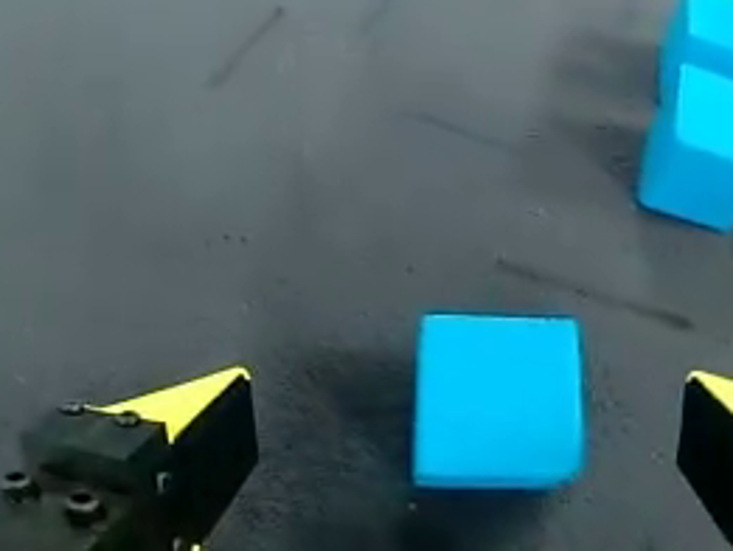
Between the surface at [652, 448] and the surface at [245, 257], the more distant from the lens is the surface at [245, 257].
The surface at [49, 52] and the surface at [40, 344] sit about 4.5 inches from each other.
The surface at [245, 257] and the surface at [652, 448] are 4.3 inches apart.
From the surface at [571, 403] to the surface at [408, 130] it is 3.7 inches.
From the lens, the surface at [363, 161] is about 6.4 inches away.
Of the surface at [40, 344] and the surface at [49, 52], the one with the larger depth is the surface at [49, 52].
